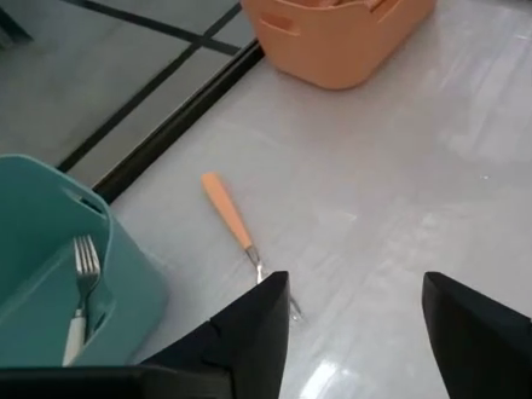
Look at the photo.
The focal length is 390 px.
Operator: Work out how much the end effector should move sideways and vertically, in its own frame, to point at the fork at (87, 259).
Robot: 25 centimetres to the left; 12 centimetres down
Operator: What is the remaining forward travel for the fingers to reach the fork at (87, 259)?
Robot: approximately 27 centimetres
